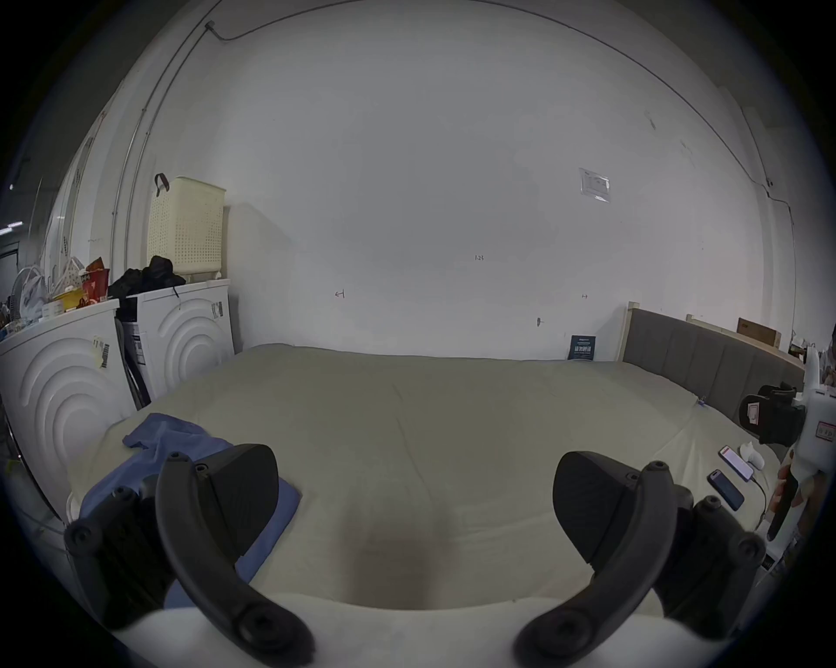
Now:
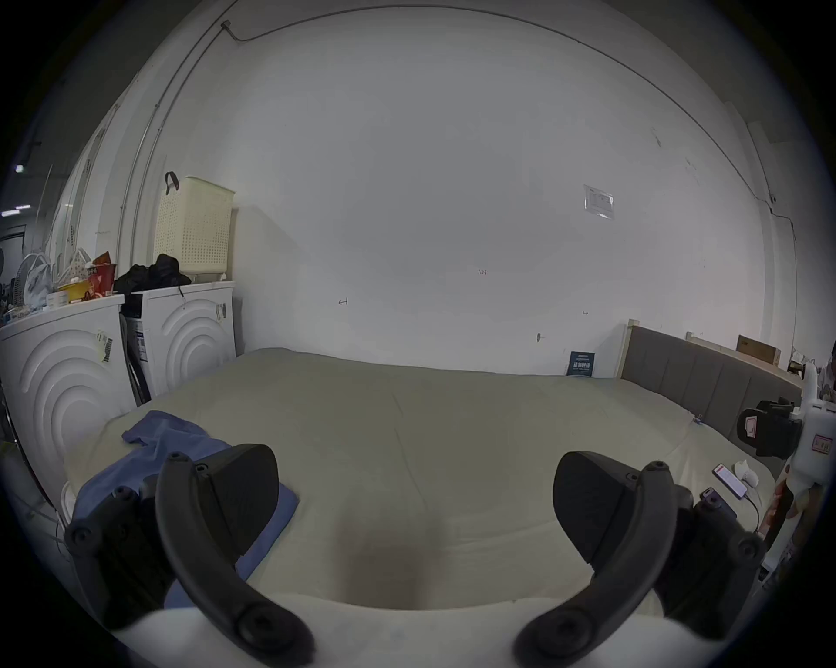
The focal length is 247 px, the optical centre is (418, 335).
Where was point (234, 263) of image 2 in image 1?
[228, 261]
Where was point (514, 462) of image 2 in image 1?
[519, 448]
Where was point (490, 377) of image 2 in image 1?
[491, 363]
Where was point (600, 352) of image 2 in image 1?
[601, 336]
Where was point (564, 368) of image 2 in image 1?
[565, 352]
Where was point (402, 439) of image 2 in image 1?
[405, 428]
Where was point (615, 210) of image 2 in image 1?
[611, 193]
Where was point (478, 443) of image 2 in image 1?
[481, 430]
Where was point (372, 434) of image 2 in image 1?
[374, 424]
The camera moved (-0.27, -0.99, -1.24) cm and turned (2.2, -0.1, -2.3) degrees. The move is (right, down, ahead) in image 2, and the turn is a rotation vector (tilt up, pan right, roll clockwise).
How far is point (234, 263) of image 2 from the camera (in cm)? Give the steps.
Match in image 1: (228, 261)
Lens distortion: too large to triangulate
Depth by eye ≈ 110.7 cm
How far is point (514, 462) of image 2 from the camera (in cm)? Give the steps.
Match in image 1: (519, 448)
Lens distortion: too large to triangulate
Depth by eye ≈ 49.6 cm
